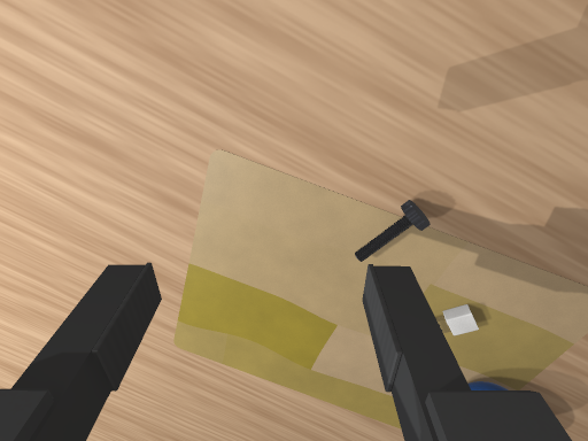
How far is pixel <373, 206> from where the picture was taken (mm)? 201 millimeters, roughly.
From where this photo was taken, how far away is pixel <71, 260> (mm)? 268 millimeters, roughly.
How far back from the lens is the bolt at pixel <395, 230> (mm)? The camera is 193 millimeters from the bolt at pixel <395, 230>.
